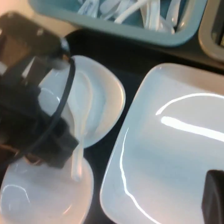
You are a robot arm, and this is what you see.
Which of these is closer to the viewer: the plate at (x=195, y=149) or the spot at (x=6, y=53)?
The spot at (x=6, y=53) sits closer.
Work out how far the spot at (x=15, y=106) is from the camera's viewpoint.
That's 10.2 inches.
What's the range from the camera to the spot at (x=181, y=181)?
The camera is 14.6 inches from the spot at (x=181, y=181).
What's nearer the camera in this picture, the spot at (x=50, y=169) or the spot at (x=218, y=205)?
The spot at (x=218, y=205), I think.
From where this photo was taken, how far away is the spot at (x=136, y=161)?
About 15.3 inches from the camera.
